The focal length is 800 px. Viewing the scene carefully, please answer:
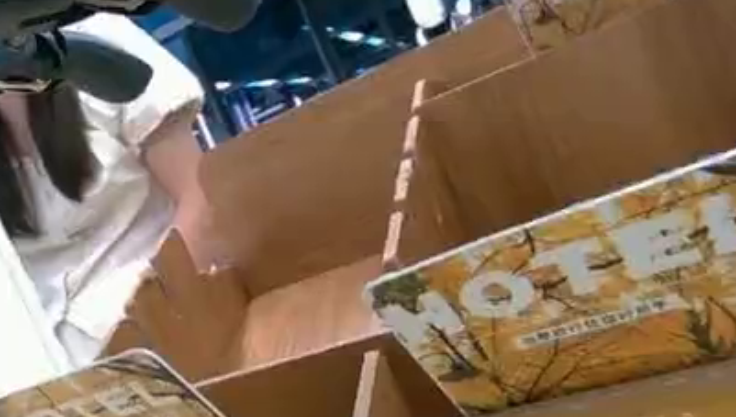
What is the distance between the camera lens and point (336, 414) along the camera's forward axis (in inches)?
6.56

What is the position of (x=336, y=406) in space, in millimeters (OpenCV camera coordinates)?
(-7, 42, 166)

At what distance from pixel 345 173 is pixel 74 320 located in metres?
0.702

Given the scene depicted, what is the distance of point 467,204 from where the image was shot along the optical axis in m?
0.245

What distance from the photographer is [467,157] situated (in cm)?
24.1

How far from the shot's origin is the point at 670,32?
219mm

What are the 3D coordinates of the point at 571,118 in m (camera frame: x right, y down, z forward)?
(0.053, -0.023, 0.231)

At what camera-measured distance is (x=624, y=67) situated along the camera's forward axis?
0.224 metres

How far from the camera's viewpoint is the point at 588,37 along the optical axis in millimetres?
224

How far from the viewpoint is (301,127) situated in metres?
0.276

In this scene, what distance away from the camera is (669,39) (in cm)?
22.0

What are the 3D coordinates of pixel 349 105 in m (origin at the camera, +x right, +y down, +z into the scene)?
(-0.007, -0.033, 0.271)

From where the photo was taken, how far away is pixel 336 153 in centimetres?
27.6
